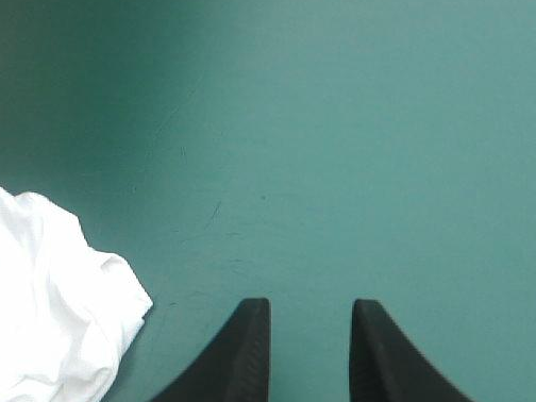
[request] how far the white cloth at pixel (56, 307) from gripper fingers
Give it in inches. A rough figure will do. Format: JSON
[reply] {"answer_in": 12}
